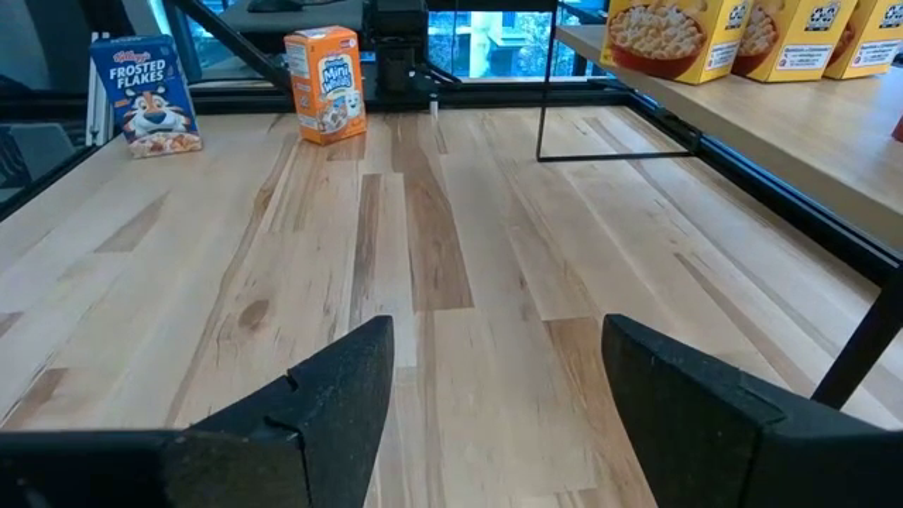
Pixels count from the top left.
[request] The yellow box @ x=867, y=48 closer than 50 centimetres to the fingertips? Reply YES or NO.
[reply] YES
